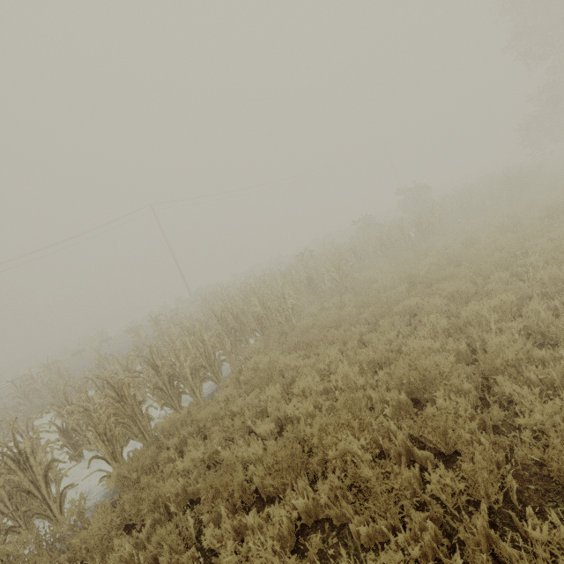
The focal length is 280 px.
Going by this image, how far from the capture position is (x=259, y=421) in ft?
17.3

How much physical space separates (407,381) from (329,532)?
2.25m

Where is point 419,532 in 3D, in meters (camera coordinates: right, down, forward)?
(1.28, 2.33, 2.62)

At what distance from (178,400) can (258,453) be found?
12.8 ft

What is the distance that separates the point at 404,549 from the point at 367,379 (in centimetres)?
279

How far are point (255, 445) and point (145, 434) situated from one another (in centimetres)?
332

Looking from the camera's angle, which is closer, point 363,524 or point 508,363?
point 363,524

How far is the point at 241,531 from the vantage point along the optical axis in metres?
3.45

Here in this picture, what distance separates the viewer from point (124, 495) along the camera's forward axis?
4305mm

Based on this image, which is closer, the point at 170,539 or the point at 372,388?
the point at 170,539

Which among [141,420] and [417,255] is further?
[417,255]

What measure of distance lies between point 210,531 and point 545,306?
642 centimetres

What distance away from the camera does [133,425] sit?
20.2 feet

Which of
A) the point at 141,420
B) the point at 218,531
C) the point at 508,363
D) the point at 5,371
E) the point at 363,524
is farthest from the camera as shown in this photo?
the point at 5,371

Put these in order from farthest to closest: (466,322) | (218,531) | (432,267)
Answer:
(432,267)
(466,322)
(218,531)

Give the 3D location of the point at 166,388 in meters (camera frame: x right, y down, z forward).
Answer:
(-3.02, 2.77, 7.35)

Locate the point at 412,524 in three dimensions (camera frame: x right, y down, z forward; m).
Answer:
(1.24, 2.31, 2.68)

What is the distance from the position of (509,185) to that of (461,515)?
789 inches

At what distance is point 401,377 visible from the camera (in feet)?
15.7

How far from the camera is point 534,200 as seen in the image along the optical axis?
523 inches

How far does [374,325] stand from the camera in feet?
25.5

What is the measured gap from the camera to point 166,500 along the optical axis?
419 cm
